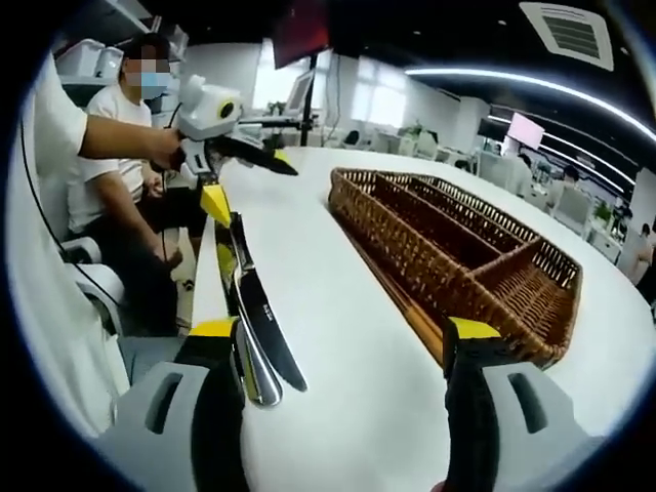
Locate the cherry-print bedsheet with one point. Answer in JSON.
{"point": null}

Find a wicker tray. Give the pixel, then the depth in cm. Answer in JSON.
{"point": [461, 256], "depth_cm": 22.0}

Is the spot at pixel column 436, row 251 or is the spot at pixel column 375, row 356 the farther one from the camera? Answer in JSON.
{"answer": "spot at pixel column 436, row 251"}

